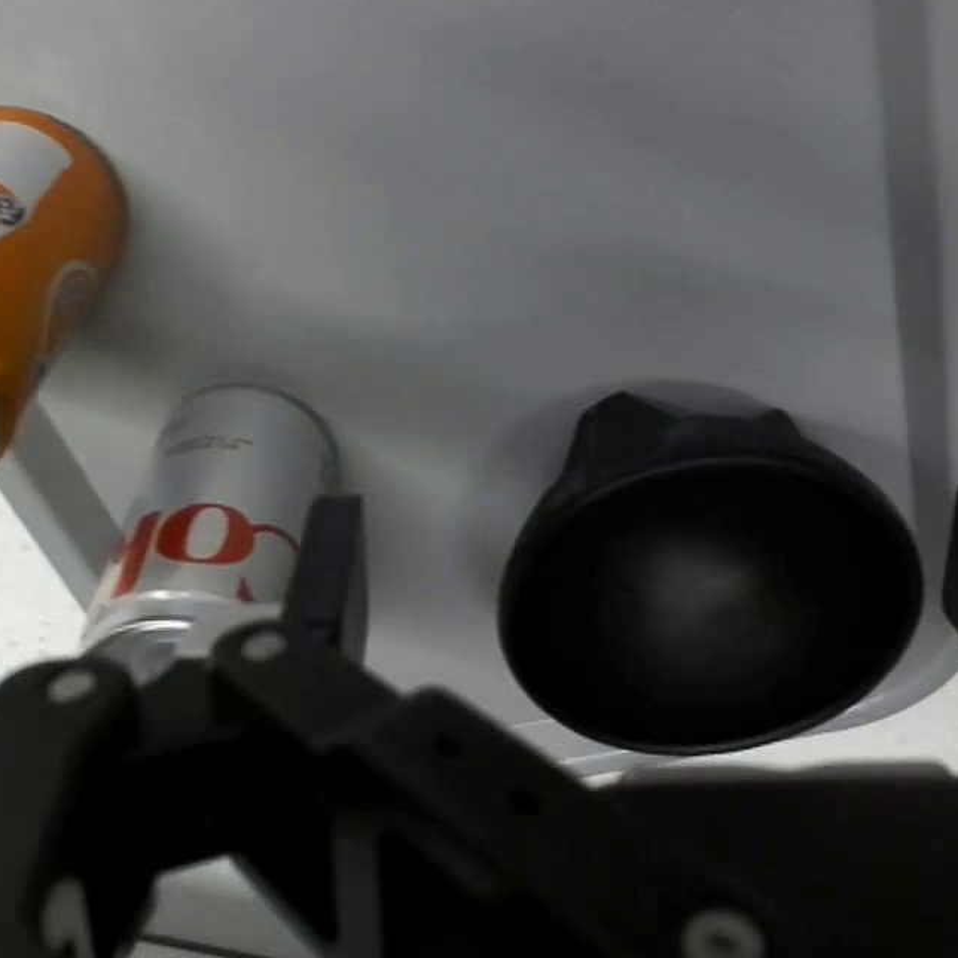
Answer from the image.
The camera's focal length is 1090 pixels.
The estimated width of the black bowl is 118 mm.
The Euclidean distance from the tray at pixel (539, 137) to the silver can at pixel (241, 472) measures 124 mm.
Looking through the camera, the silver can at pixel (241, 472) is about 305 mm away.
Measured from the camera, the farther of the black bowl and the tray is the black bowl.
